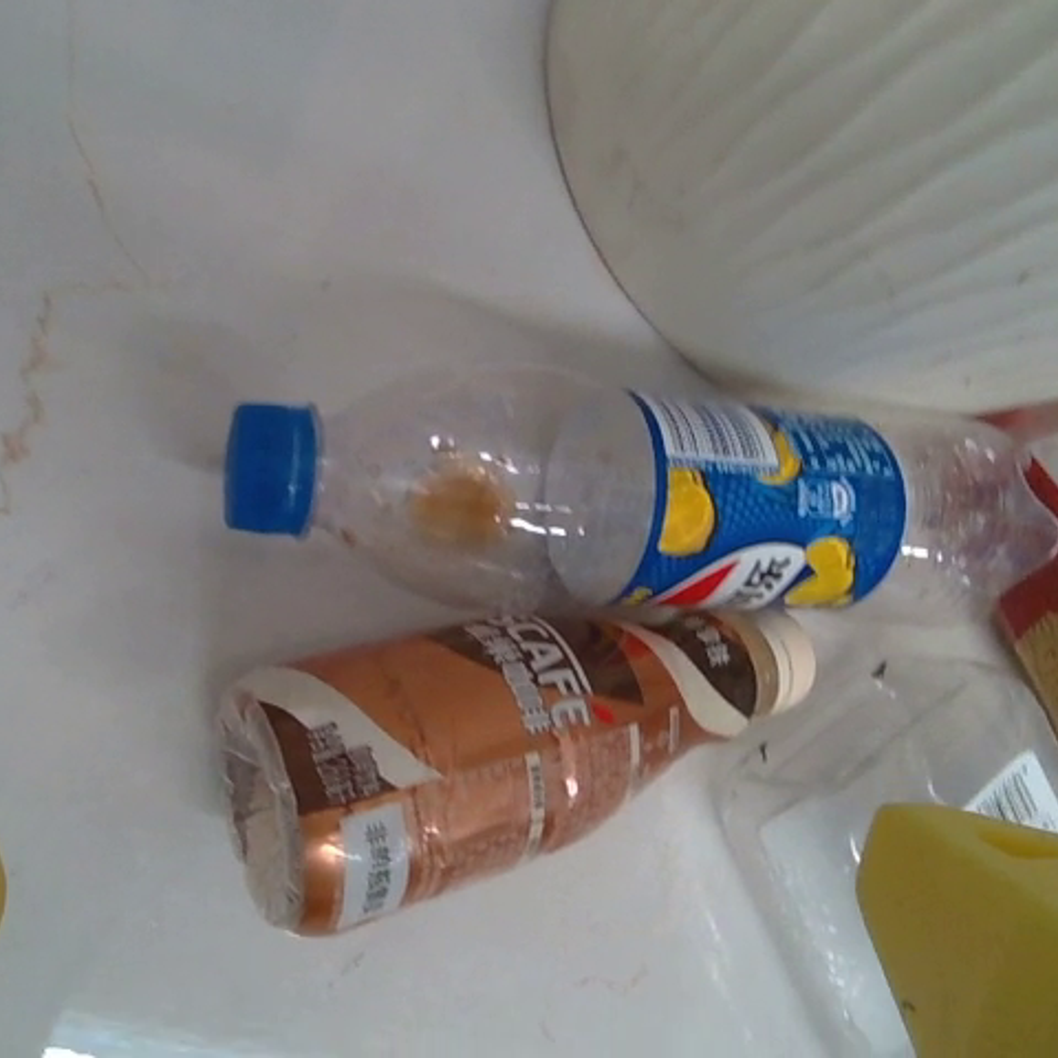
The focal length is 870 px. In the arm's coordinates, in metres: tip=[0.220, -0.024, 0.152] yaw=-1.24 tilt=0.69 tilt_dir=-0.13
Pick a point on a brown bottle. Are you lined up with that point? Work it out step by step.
Brown bottle: pixel (481, 750)
Where the gripper would land if it went straight down: (290, 772)
Gap right in the picture ≈ 0.041 m
Gap up in the picture ≈ 0.003 m
Picture right, in the arm's axes = (cos(yaw), sin(yaw)) = (cos(-1.24), sin(-1.24)) = (0.325, -0.946)
Picture up, in the arm's axes = (-sin(yaw), cos(yaw)) = (0.946, 0.325)
Move = gap right * picture right + gap up * picture up = 0.041 * (0.325, -0.946) + 0.003 * (0.946, 0.325) = (0.016, -0.038) m
New position = tip + move = (0.220, -0.024) + (0.016, -0.038) = (0.236, -0.062) m
Distance to move = sqrt(0.016^2 + (-0.038)^2) = 0.041 m
Lined up (within 0.02 m)? 0.041 >= 0.02, so no
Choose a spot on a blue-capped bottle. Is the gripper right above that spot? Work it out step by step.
Blue-capped bottle: pixel (589, 499)
Where the gripper would land if it went straight down: (290, 772)
Gap right in the picture ≈ 0.073 m
Gap up in the picture ≈ 0.058 m
Picture right, in the arm's axes = (cos(yaw), sin(yaw)) = (cos(-1.24), sin(-1.24)) = (0.325, -0.946)
Picture up, in the arm's axes = (-sin(yaw), cos(yaw)) = (0.946, 0.325)
Move = gap right * picture right + gap up * picture up = 0.073 * (0.325, -0.946) + 0.058 * (0.946, 0.325) = (0.079, -0.050) m
New position = tip + move = (0.220, -0.024) + (0.079, -0.050) = (0.299, -0.074) m
Distance to move = sqrt(0.079^2 + (-0.050)^2) = 0.093 m
Lined up (within 0.02 m)? 0.093 >= 0.02, so no
